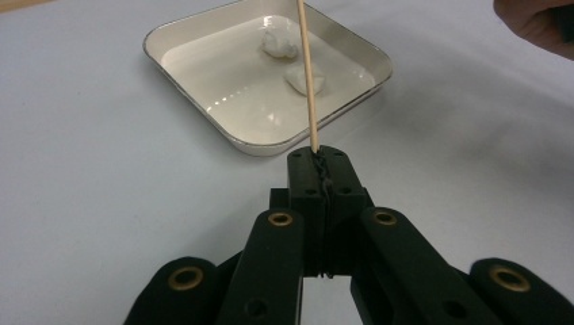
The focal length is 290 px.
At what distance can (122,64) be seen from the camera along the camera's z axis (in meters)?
0.229

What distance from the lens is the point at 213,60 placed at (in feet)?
0.778

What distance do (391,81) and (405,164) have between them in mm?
85

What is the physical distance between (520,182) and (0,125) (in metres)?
0.340

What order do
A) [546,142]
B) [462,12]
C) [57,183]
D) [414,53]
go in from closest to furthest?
1. [57,183]
2. [546,142]
3. [414,53]
4. [462,12]

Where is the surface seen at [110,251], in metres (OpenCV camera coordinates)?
(-0.088, 0.044, 0.146)

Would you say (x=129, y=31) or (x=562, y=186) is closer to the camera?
(x=562, y=186)

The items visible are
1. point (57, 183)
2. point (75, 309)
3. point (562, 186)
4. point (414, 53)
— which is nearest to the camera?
point (75, 309)

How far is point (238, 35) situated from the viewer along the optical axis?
26.0cm

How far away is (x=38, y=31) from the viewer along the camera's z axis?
244mm

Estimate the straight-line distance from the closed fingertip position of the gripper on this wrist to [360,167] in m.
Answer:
0.086

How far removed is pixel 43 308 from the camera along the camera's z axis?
129mm

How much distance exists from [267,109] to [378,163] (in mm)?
86

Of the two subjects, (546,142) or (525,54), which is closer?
(546,142)

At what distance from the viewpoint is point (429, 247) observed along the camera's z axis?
0.063m

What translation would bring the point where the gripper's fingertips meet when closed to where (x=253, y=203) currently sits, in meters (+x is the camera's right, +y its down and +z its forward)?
(-0.029, 0.016, 0.055)

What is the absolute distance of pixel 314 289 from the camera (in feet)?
0.473

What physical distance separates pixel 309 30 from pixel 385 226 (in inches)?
9.65

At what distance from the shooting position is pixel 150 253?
147 millimetres

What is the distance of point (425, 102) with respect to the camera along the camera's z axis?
9.19 inches

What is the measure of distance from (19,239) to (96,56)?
15.1 cm

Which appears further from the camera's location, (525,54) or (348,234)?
(525,54)

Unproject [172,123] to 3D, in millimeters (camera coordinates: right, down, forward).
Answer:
(-77, -26, 197)

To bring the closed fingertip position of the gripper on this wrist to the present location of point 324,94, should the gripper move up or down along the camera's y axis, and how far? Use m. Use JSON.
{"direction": "up", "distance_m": 0.060}

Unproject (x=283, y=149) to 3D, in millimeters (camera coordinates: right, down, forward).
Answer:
(-2, -8, 185)

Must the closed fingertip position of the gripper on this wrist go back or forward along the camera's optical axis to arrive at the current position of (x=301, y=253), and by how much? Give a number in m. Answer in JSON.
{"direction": "back", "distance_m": 0.052}

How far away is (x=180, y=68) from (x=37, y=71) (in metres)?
0.103
